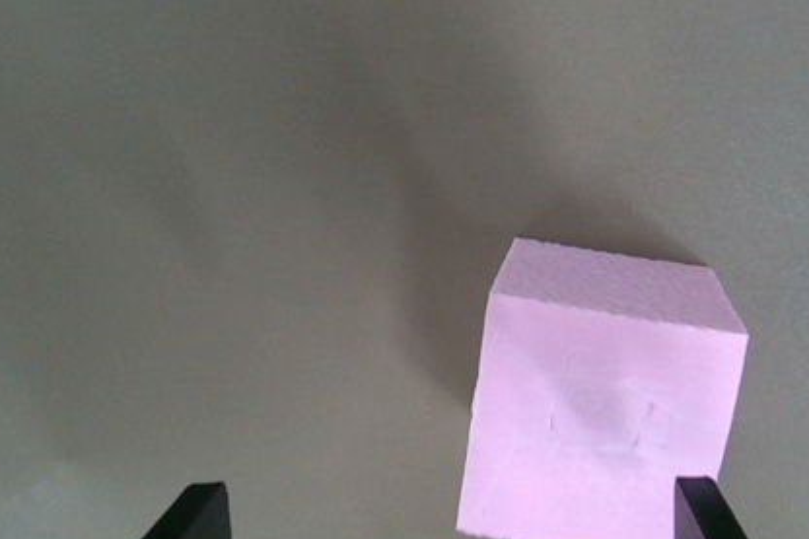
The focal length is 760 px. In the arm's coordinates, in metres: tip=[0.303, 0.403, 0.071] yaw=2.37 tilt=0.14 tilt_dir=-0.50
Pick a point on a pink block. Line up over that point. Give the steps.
Pink block: at (611, 353)
Going straight down, the gripper lands at: (463, 464)
Gap right in the image: about 0.034 m
Gap up in the image: about 0.027 m
Image right, in the arm's axes = (cos(yaw), sin(yaw)) = (cos(2.37), sin(2.37)) = (-0.717, 0.697)
Image up, in the arm's axes = (-sin(yaw), cos(yaw)) = (-0.697, -0.717)
Move = gap right * image right + gap up * image up = 0.034 * (-0.717, 0.697) + 0.027 * (-0.697, -0.717) = (-0.043, 0.004) m
Goal = tip + move = (0.303, 0.403) + (-0.043, 0.004) = (0.260, 0.407) m
Length of the move = sqrt((-0.043)^2 + 0.004^2) = 0.043 m
Lined up before moving (within 0.02 m)? 0.043 >= 0.02, so no
